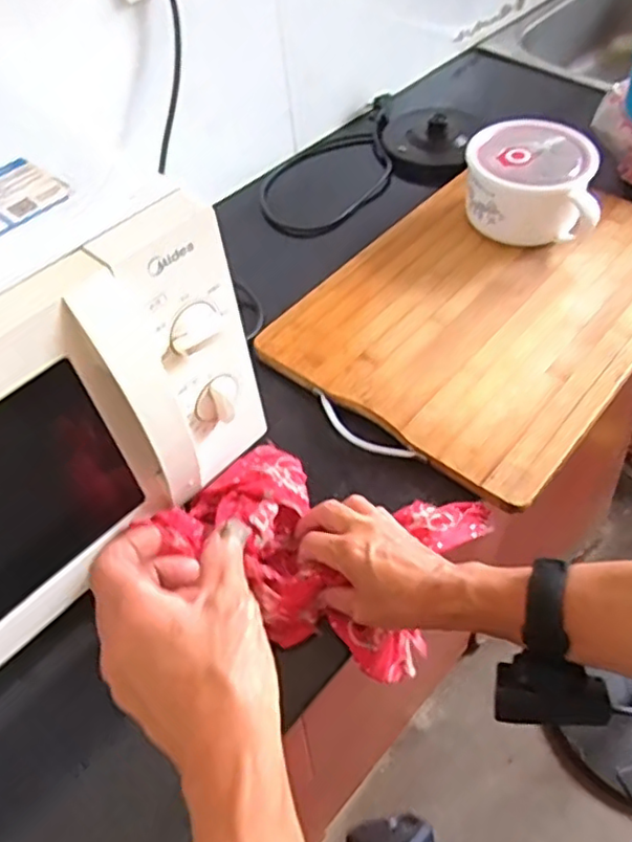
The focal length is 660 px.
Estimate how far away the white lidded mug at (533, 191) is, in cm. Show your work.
Edge pixels: (465, 159), (600, 159)
Physical size ~ 15.3 cm
Size in pixels = 600 - 465 = 135 px
Distance = focal length * physical size / size in pixels = 660 * 15.3 / 135 = 74.8 cm
